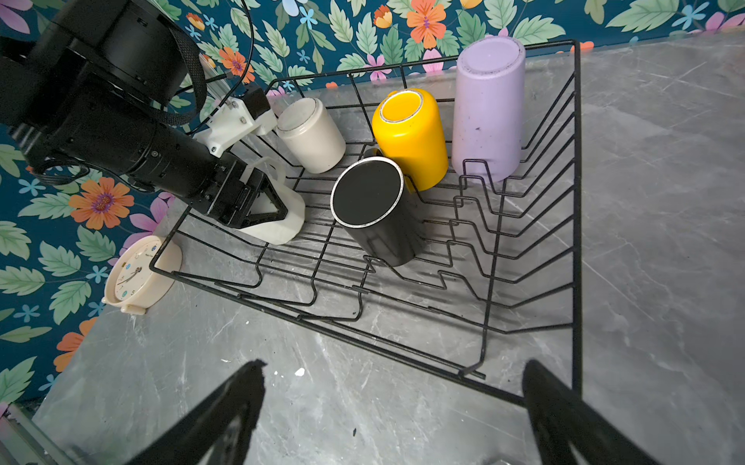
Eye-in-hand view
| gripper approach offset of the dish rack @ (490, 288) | 16.7 centimeters |
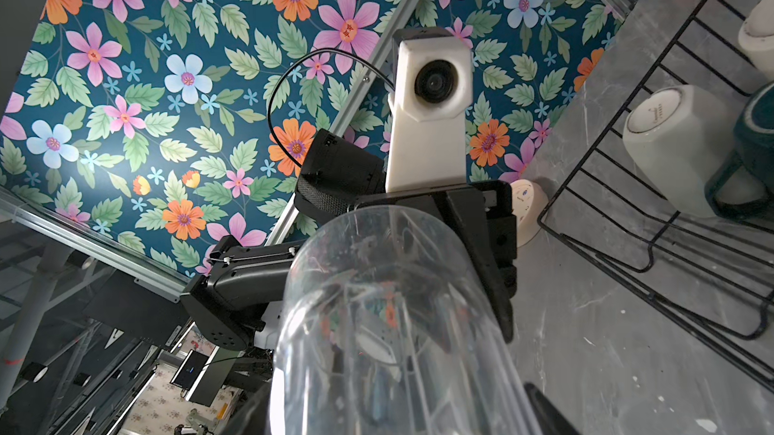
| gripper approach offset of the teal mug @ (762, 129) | 14.7 centimeters |
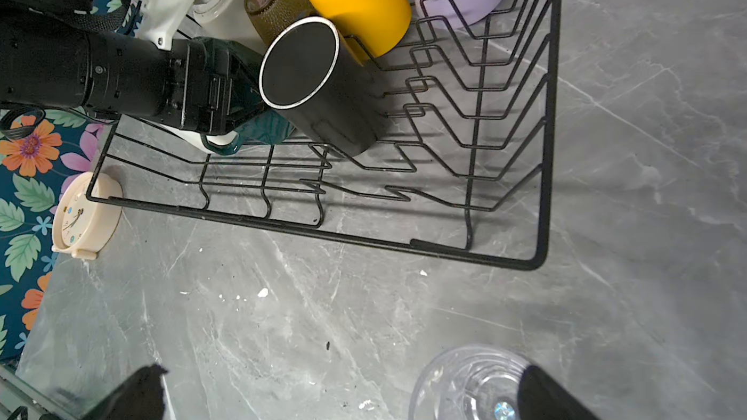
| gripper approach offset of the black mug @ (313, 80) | 21.6 centimeters |
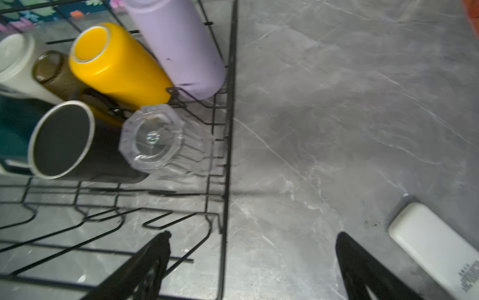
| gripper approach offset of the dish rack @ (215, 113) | 22.3 centimeters |
